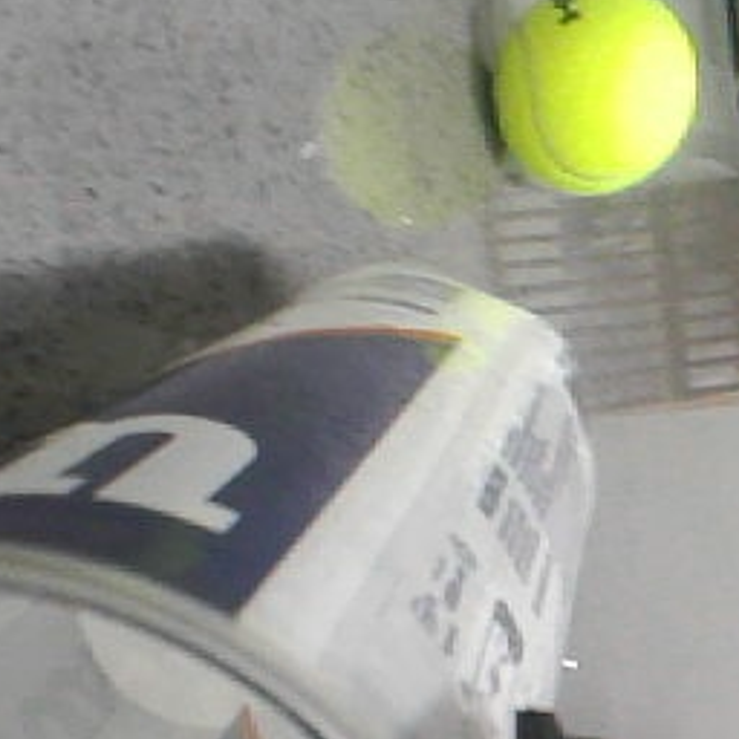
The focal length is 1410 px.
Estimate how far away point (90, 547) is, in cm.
10.7
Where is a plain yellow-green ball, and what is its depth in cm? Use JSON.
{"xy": [598, 64], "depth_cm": 43.3}
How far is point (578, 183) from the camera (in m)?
0.459
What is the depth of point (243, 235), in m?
0.292
